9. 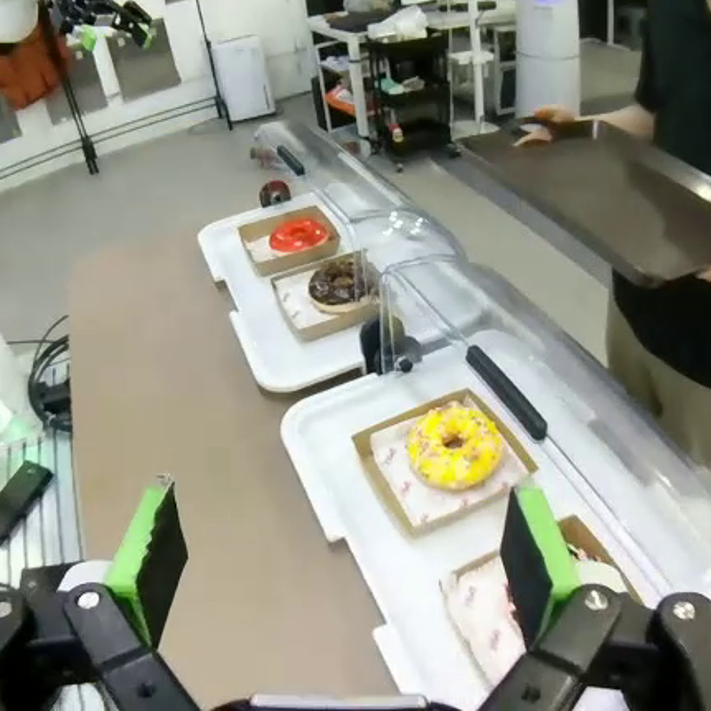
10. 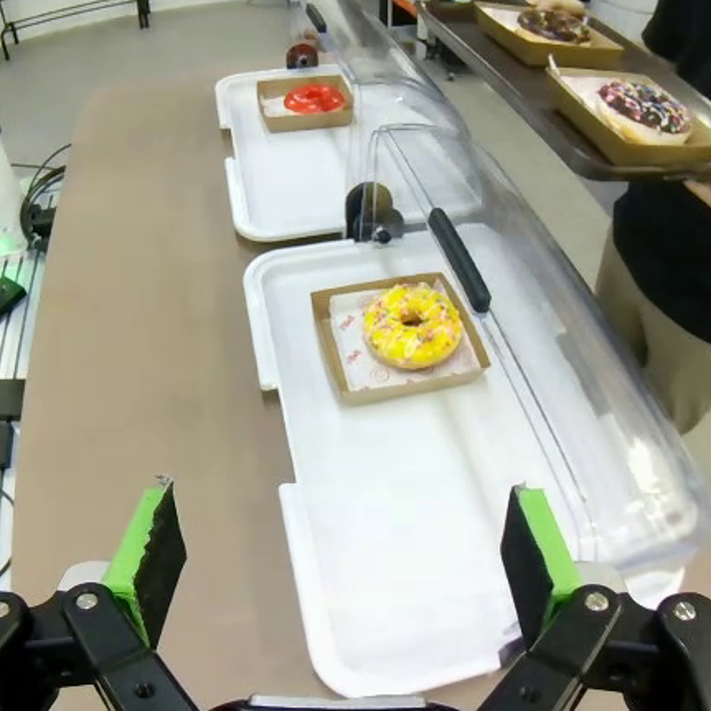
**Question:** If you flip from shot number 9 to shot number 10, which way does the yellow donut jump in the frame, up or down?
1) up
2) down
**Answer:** 1

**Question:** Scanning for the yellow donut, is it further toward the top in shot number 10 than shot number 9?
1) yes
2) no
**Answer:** 1

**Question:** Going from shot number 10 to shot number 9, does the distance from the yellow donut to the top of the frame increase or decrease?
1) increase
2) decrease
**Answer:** 1

